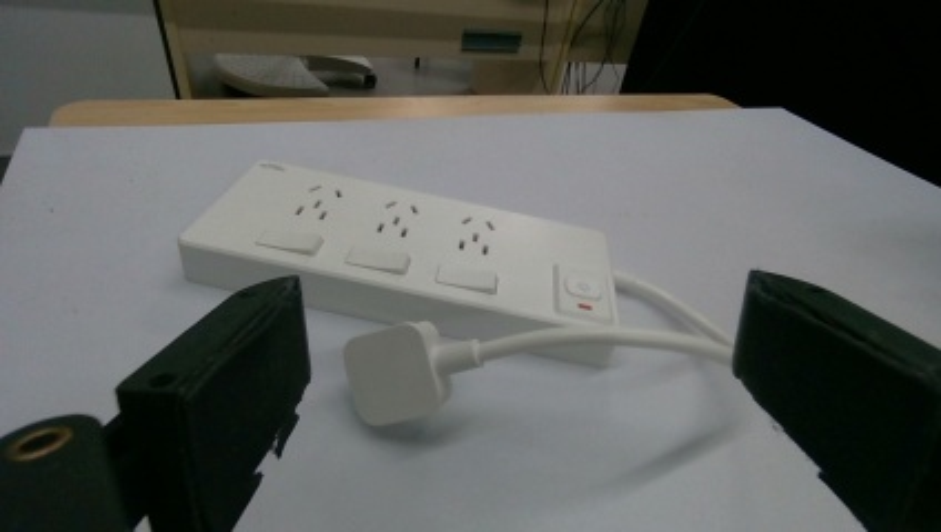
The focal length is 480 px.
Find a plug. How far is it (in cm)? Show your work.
Position in the image: (400, 362)
Endpoints: (352, 386), (476, 353)
Apparent size = √((476 - 352)² + (386 - 353)²) = 128 px
True size ≈ 5.1 cm
Depth = focal length · true size / apparent size = 480 · 5.1 / 128 = 19.1 cm
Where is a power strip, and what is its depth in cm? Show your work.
Position in the image: (400, 256)
Endpoints: (203, 215), (613, 302)
Apparent size = √((613 - 203)² + (302 - 215)²) = 419 px
True size ≈ 20.9 cm
Depth = focal length · true size / apparent size = 480 · 20.9 / 419 = 23.9 cm
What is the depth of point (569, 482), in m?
0.190
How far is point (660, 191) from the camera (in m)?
0.399
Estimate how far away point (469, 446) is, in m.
0.195
